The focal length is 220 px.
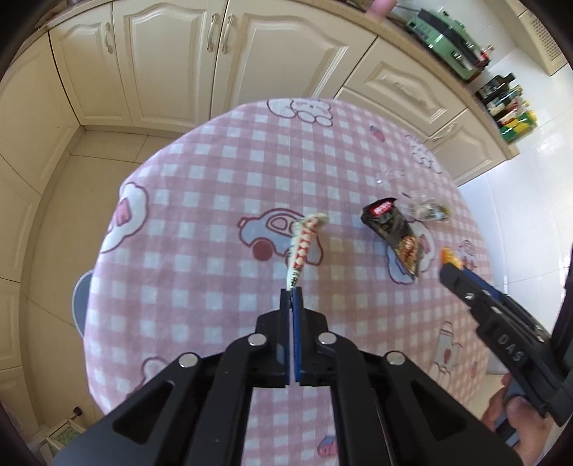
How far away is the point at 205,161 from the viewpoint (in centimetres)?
16.4

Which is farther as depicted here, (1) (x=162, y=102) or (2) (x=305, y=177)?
(1) (x=162, y=102)

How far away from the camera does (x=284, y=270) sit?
0.163 meters

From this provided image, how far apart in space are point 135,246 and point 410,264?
0.808ft

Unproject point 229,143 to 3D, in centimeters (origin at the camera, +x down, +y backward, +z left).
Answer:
(-8.4, -17.6, 5.2)

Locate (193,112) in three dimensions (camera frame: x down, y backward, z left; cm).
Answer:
(-50.5, -71.0, 37.9)

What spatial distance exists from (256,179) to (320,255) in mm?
81

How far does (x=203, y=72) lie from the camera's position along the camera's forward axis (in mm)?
532

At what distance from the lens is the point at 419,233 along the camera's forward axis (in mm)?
225

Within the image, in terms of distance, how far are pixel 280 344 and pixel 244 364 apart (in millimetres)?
20

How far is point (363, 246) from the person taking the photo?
0.632 ft

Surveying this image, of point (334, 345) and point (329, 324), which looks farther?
point (329, 324)

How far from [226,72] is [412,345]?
809 mm

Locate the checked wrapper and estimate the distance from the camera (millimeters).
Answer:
(303, 247), 139 millimeters

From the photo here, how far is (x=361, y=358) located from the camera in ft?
0.220

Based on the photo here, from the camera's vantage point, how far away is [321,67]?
1.651 feet

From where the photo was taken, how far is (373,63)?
450 mm

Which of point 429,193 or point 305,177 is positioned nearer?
point 305,177
